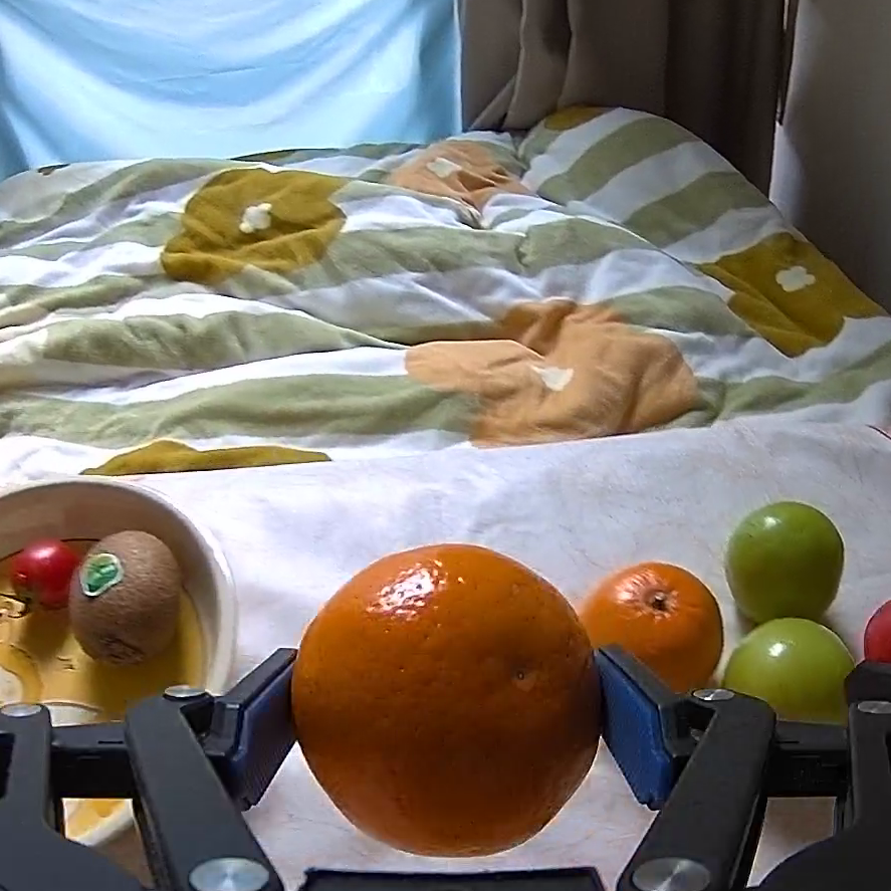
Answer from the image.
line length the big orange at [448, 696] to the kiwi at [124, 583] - 0.20 m
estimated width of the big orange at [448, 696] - 0.05 m
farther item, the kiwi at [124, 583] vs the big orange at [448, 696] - the kiwi
